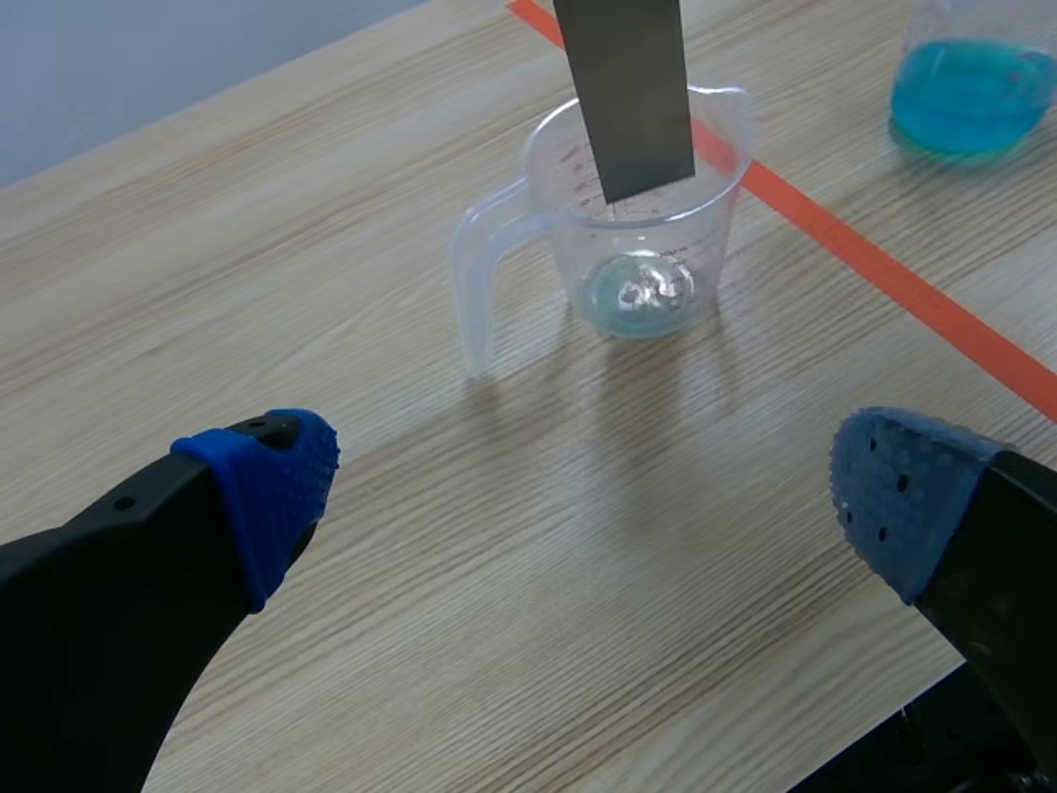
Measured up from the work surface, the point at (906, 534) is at 15.9 cm.
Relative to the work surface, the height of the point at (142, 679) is 18.2 cm.
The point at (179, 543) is 18.6 cm above the work surface.
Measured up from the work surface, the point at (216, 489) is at 18.4 cm.
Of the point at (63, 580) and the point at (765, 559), the point at (63, 580) is higher.
